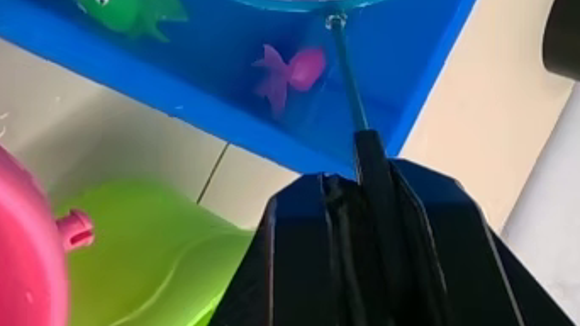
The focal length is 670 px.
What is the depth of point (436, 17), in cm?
26.1
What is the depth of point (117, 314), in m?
0.199
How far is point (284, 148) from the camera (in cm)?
20.4
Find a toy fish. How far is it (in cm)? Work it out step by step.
Pixel: (302, 72)
Edge pixels: (256, 94), (308, 48)
Size in pixels = sqrt((308 - 256)**2 + (94 - 48)**2) = 69 px
Physical size ~ 2.8 cm
Distance = focal length * physical size / size in pixels = 670 * 2.8 / 69 = 27.2 cm
